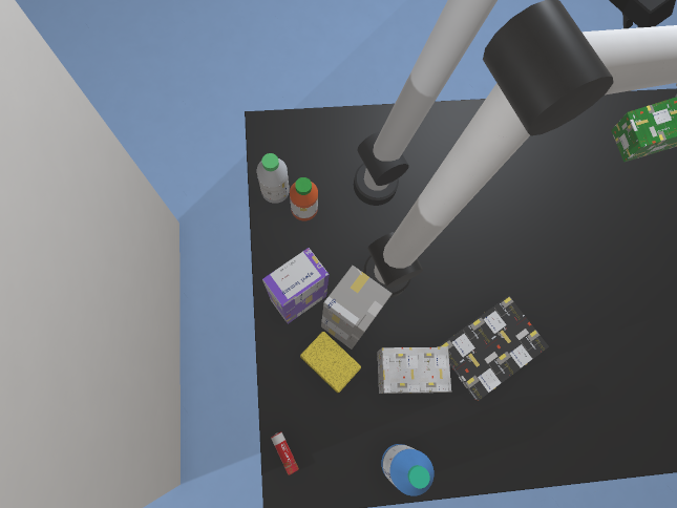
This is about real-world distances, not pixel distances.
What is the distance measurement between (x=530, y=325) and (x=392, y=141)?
444 mm

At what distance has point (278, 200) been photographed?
98.0 cm

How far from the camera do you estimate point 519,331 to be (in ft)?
3.010

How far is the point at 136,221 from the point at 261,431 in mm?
649

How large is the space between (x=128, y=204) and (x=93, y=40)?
1.062 meters

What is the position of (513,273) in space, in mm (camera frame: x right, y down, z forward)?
(352, 39, 970)

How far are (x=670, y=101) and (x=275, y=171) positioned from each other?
2.212 feet

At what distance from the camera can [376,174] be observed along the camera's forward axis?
34.26 inches

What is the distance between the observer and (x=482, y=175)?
0.512 meters

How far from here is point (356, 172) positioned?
98.2 cm

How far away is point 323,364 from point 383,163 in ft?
1.235

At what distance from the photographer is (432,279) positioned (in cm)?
95.7

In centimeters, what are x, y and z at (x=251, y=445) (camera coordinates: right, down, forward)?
(-26.4, 58.0, 144.5)

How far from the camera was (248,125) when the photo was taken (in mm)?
1038

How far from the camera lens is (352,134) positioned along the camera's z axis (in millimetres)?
1044

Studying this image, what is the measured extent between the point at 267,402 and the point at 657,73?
741 mm

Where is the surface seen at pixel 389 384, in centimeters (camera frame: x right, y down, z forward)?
(8.8, 22.5, 82.6)

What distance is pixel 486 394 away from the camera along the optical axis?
879mm
